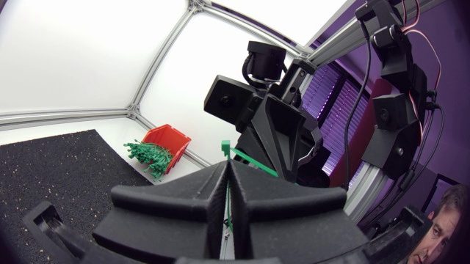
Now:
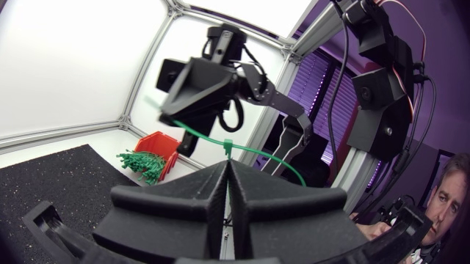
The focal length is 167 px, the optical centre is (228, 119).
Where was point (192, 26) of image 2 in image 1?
[211, 24]
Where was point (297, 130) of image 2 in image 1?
[308, 142]
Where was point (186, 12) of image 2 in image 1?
[207, 8]
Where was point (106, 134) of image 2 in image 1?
[114, 121]
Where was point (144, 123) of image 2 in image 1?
[153, 114]
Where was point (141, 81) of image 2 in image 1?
[154, 72]
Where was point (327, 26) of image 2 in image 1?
[346, 42]
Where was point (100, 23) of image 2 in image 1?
[121, 9]
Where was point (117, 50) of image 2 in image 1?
[134, 39]
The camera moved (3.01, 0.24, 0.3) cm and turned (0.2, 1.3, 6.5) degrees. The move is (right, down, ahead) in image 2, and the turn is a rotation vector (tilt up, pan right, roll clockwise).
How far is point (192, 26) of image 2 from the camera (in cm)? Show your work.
Match in image 1: (211, 24)
Lens distortion: too large to triangulate
Estimated depth: about 81.1 cm
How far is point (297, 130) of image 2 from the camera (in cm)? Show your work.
Match in image 1: (308, 142)
Lens distortion: too large to triangulate
Estimated depth: about 43.9 cm
